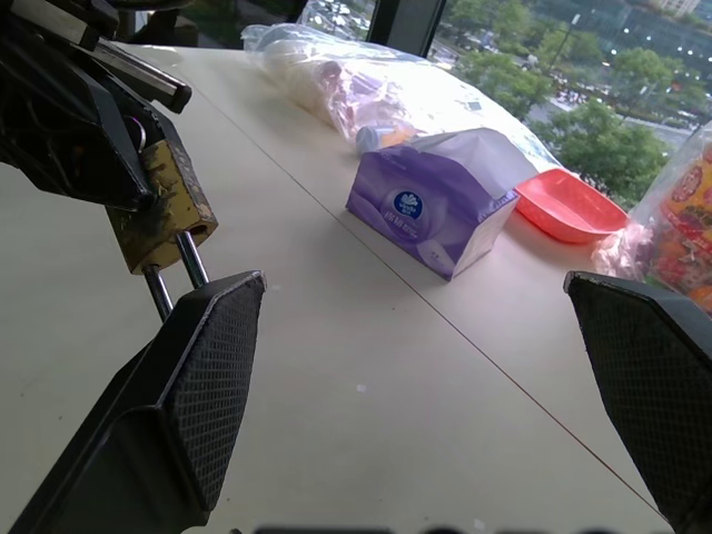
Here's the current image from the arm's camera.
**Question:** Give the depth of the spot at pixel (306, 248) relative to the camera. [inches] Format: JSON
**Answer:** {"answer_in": 13.8}

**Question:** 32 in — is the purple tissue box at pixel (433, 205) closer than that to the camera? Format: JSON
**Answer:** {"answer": true}

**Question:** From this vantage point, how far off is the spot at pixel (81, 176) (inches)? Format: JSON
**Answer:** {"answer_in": 4.3}

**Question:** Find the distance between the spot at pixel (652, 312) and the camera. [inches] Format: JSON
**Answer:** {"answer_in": 2.8}

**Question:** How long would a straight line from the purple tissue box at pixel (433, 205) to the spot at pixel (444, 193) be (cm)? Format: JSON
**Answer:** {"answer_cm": 1.3}

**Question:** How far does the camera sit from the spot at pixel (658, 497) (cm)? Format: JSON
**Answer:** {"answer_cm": 6.9}

